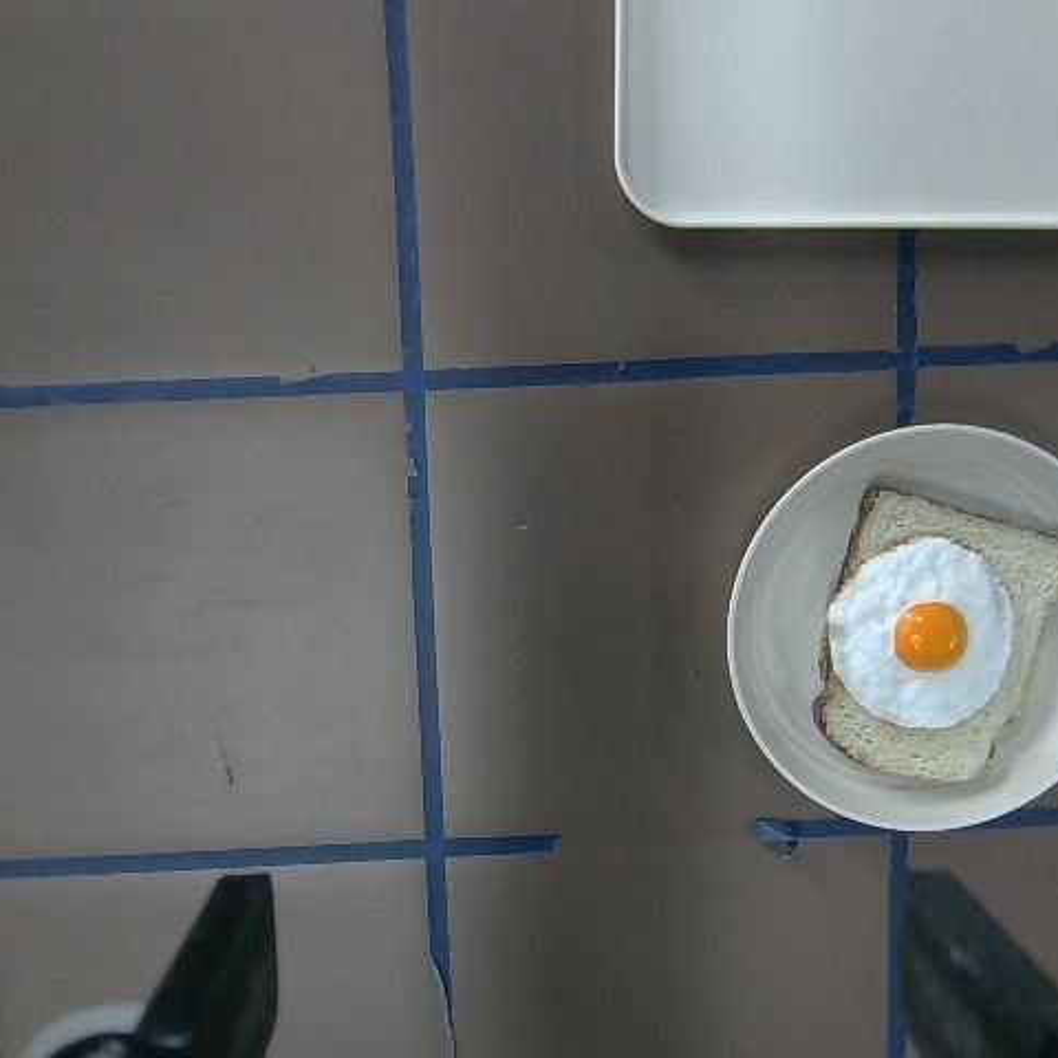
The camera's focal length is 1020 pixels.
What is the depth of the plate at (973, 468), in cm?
50.6
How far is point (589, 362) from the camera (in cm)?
49.8
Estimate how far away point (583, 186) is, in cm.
48.7
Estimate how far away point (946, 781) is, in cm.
50.5
